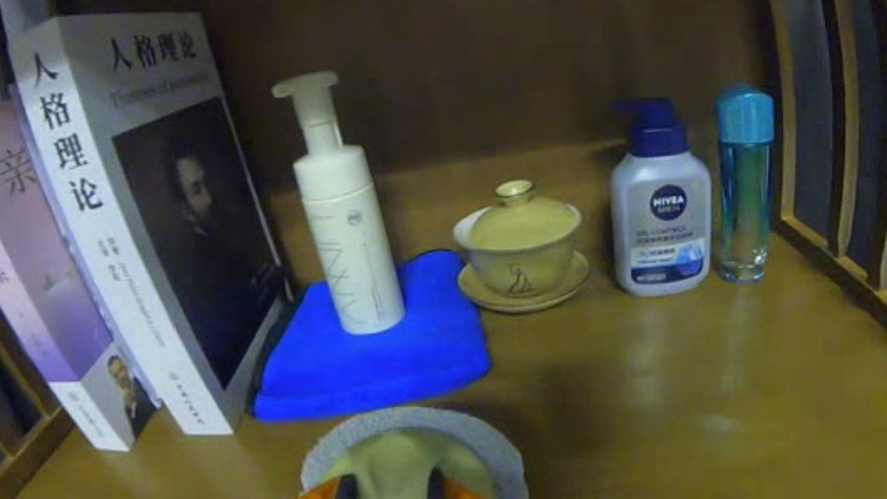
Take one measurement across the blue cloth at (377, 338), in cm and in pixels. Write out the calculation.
True size ≈ 12.7 cm
Edges: (265, 368), (477, 312)
Apparent size = √((477 − 265)² + (368 − 312)²) = 219 px
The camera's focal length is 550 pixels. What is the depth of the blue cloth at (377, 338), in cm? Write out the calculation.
Distance = focal length × true size / apparent size = 550 × 12.7 / 219 = 31.9 cm
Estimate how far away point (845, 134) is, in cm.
23.3
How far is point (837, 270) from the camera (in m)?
0.274
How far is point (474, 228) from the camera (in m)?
0.346
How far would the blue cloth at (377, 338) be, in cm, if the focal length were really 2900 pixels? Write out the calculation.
Distance = focal length × true size / apparent size = 2900 × 12.7 / 219 = 168.2 cm
